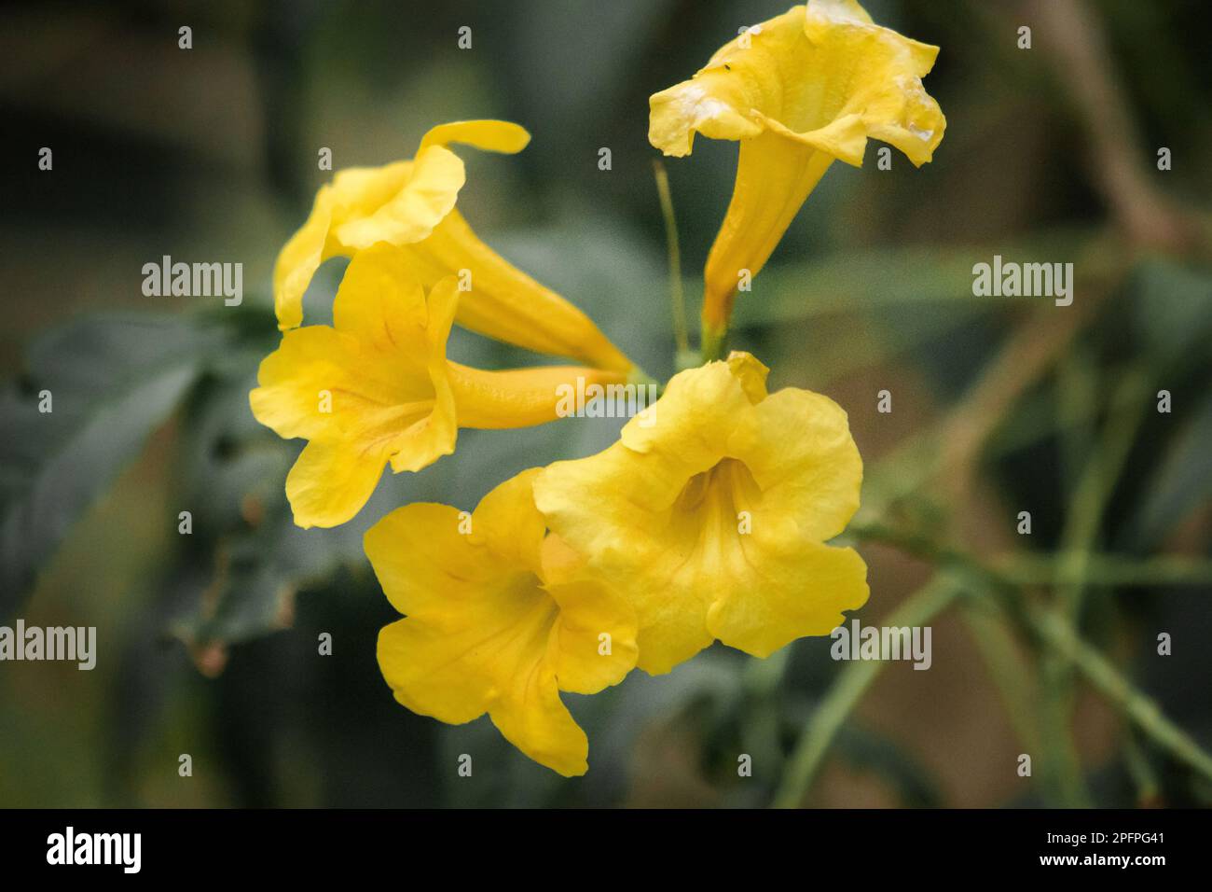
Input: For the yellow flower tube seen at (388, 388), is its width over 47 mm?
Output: no
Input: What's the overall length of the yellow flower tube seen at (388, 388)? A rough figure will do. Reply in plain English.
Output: Best guess, 45 mm.
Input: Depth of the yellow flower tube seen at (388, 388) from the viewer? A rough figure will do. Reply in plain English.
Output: Estimated at 213 mm.
